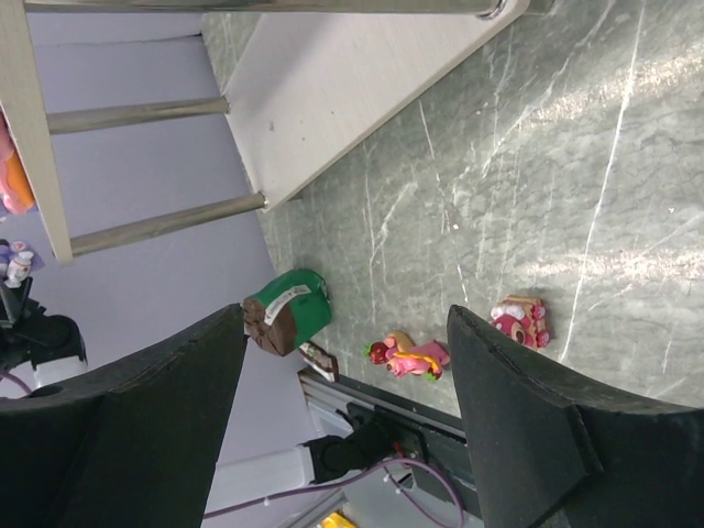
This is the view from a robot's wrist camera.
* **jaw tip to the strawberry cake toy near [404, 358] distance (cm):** 39.5
